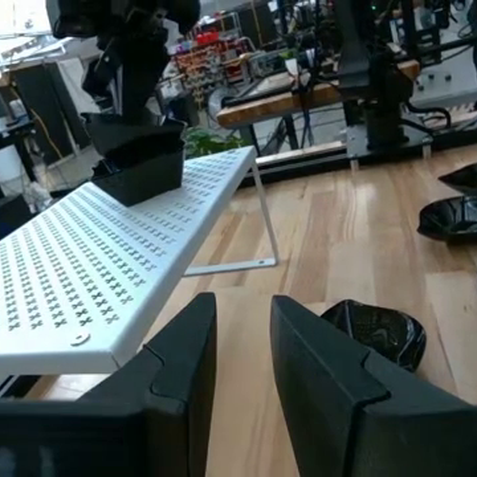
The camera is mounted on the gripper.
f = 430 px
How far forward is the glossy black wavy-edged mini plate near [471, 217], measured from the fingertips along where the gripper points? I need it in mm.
~308 millimetres

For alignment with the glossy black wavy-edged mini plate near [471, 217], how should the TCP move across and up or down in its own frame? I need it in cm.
right: 24.6 centimetres, down: 6.6 centimetres

